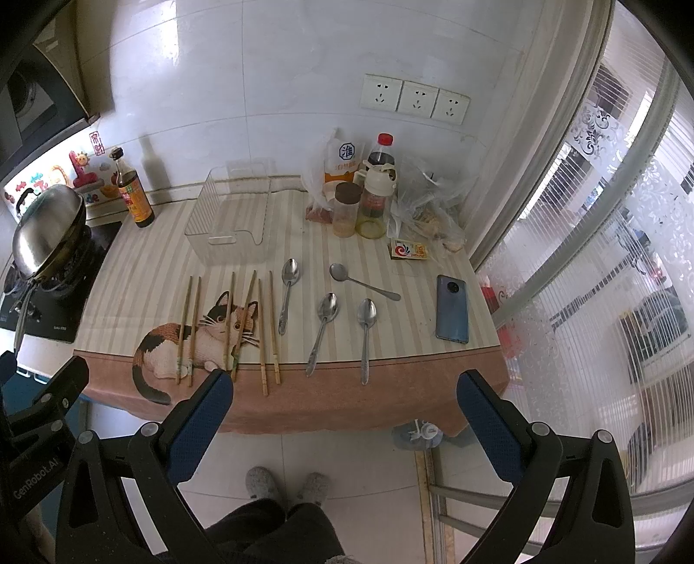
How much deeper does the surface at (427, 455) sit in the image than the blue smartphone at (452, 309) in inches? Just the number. 20.7
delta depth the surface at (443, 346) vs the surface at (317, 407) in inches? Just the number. 3.2
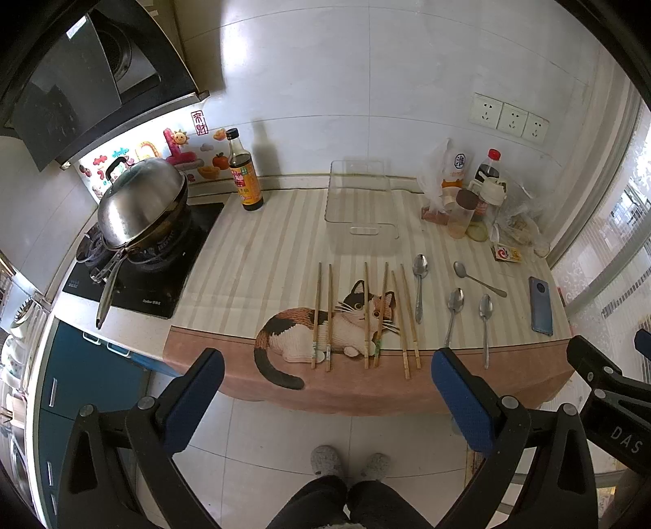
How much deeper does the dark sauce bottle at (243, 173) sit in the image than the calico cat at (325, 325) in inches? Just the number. 4.4
